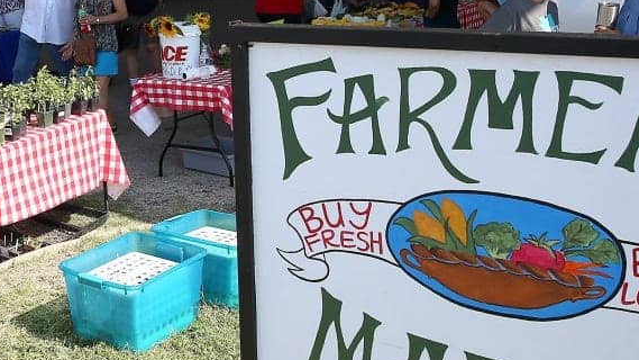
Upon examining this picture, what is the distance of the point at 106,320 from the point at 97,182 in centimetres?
189

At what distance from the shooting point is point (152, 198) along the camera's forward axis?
21.9 feet

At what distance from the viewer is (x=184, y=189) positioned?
22.4 ft

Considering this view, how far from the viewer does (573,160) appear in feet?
6.52

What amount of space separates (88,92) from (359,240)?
13.4ft

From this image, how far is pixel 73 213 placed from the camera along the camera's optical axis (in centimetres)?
634

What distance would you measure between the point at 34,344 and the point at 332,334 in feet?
8.23

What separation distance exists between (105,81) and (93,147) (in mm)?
1990

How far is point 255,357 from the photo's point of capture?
2.52 m

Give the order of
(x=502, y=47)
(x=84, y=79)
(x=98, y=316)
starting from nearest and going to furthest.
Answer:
(x=502, y=47), (x=98, y=316), (x=84, y=79)

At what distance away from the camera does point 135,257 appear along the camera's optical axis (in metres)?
4.76

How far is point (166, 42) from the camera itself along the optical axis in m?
6.64

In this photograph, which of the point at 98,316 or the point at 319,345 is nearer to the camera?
the point at 319,345

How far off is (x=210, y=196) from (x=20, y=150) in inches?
63.4

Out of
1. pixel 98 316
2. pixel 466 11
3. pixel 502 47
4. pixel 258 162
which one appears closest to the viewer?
pixel 502 47

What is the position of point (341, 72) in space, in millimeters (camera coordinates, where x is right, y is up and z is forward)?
(54, 257, 2212)

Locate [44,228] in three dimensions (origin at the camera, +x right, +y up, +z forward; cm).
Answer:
(-181, -32, 610)

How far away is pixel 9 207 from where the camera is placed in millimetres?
5324

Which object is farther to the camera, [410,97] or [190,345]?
[190,345]

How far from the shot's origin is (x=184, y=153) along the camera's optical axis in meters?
7.36

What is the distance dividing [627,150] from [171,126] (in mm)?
7088

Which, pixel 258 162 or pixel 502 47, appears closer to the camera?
pixel 502 47

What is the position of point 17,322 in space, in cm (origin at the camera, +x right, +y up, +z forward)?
(-153, -72, 471)
